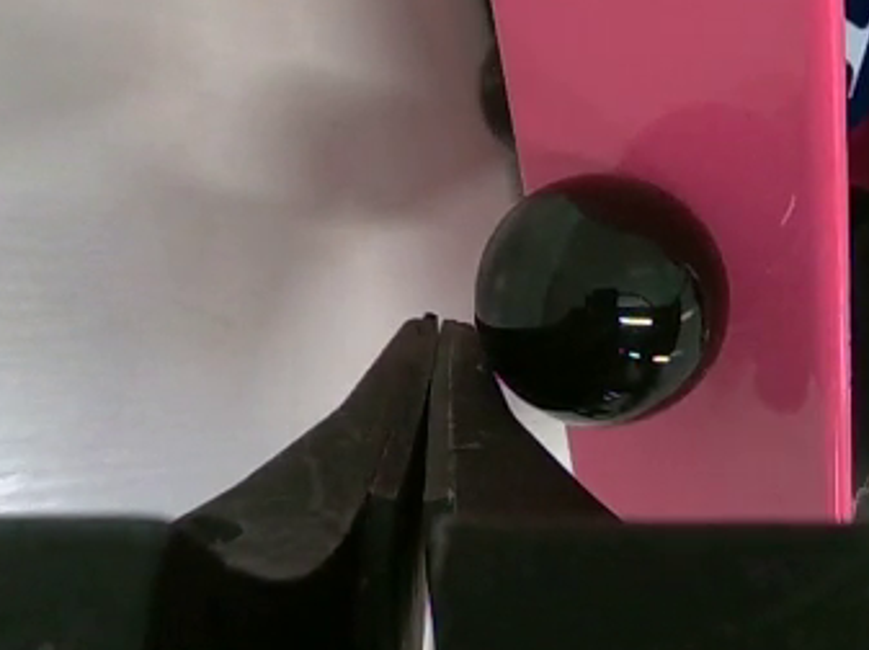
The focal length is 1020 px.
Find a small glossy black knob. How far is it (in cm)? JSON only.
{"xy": [599, 277], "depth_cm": 11.7}
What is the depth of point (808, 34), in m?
0.116
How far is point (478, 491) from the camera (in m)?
0.084
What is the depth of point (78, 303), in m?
0.173
